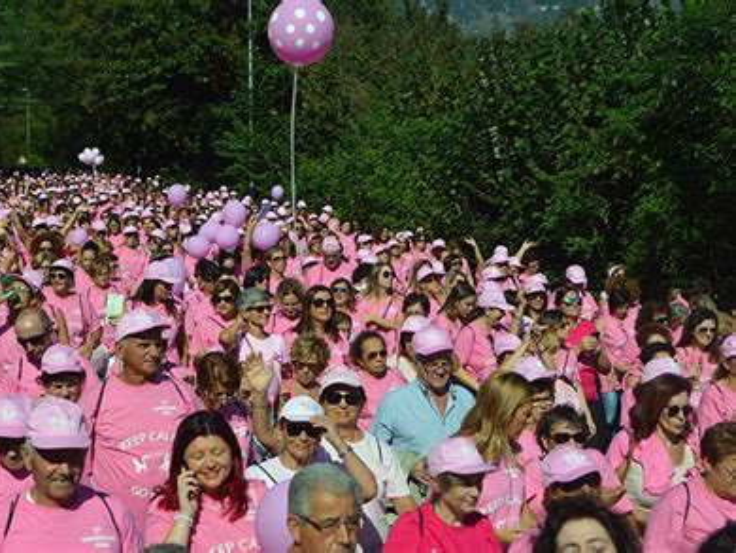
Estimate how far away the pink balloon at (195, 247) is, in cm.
1361.3
